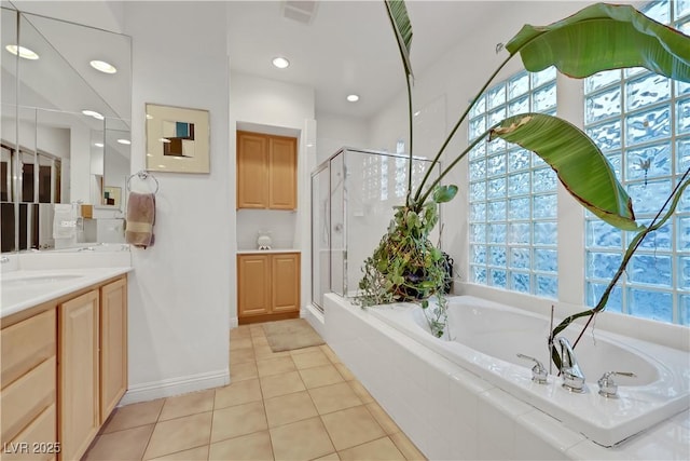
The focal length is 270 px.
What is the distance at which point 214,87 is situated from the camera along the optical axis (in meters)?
1.89

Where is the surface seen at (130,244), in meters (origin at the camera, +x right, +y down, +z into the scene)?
(-1.29, 0.08, 1.65)

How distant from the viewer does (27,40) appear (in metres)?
1.51

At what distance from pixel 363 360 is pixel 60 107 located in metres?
2.38

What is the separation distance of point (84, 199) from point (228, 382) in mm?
1488

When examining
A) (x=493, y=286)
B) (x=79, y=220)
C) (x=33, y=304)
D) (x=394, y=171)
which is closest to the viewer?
(x=33, y=304)

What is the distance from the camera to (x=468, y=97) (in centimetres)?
238

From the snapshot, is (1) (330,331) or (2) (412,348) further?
(1) (330,331)

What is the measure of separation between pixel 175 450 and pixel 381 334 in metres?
1.16

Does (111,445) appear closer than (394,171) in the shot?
Yes

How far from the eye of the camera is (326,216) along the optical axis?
303 cm

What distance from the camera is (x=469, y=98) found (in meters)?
2.37

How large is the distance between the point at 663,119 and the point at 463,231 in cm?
135

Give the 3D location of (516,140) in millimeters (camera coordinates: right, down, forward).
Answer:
(681, -354, 1086)

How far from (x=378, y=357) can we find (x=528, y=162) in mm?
1680

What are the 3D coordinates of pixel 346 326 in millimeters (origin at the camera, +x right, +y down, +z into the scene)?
(12, 737, 2105)

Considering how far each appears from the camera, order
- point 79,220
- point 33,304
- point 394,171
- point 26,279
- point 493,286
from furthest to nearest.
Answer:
point 394,171, point 493,286, point 79,220, point 26,279, point 33,304

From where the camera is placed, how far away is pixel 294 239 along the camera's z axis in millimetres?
3688

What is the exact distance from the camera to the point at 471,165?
94.7 inches

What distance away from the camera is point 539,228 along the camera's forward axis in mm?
1886

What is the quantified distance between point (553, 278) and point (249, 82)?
11.1 feet

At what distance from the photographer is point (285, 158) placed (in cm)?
347

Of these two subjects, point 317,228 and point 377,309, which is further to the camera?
point 317,228
